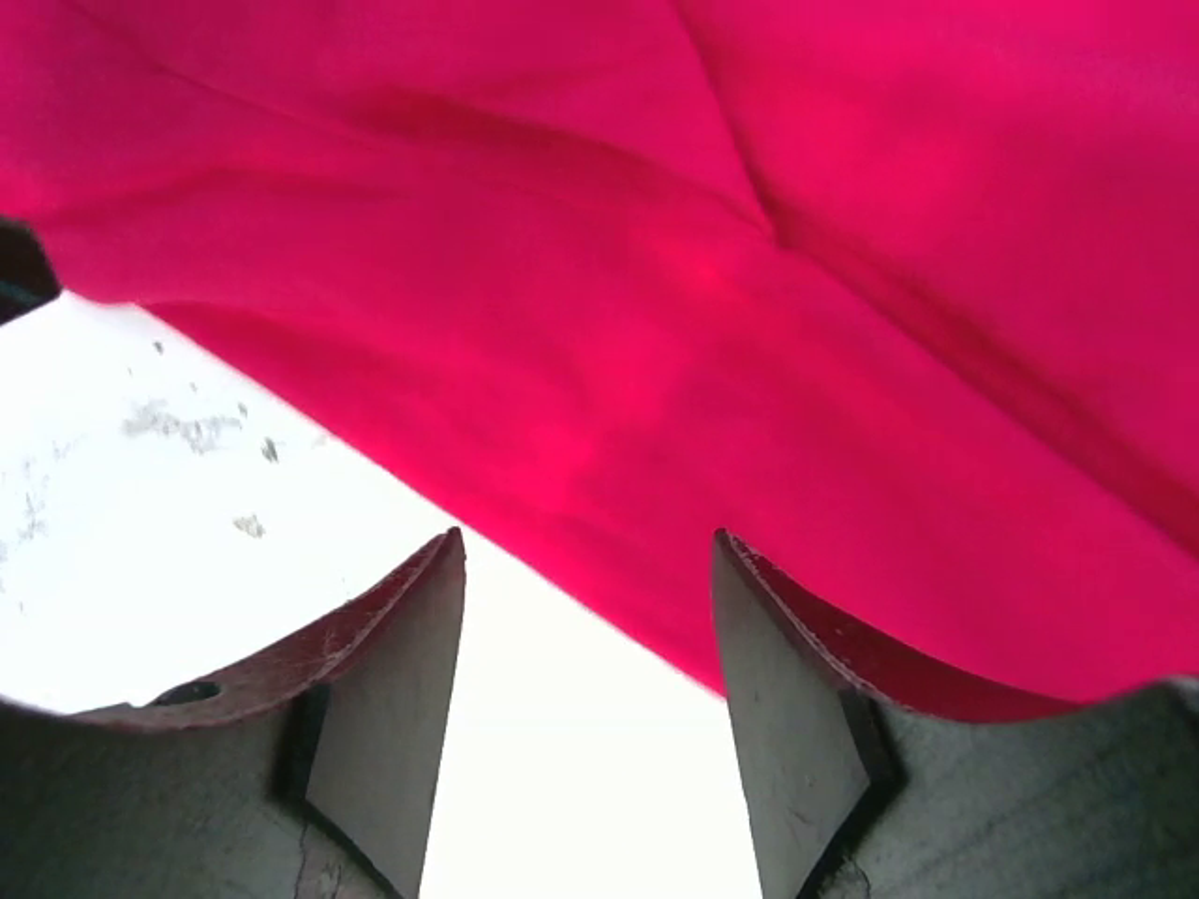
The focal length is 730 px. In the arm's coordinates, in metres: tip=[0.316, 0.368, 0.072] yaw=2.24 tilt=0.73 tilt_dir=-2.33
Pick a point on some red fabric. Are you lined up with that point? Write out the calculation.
Red fabric: at (817, 280)
Spot straight below the gripper: (612, 498)
Offset right in the picture ~ 0.052 m
Offset up in the picture ~ 0.057 m
Picture right, in the arm's axes = (cos(yaw), sin(yaw)) = (cos(2.24), sin(2.24)) = (-0.620, 0.784)
Picture up, in the arm's axes = (-sin(yaw), cos(yaw)) = (-0.784, -0.620)
Move = offset right * picture right + offset up * picture up = 0.052 * (-0.620, 0.784) + 0.057 * (-0.784, -0.620) = (-0.077, 0.005) m
Target = tip + move = (0.316, 0.368) + (-0.077, 0.005) = (0.239, 0.373) m
Distance to move = sqrt((-0.077)**2 + 0.005**2) = 0.077 m
Lined up (within 0.02 m)? 0.077 >= 0.02, so no
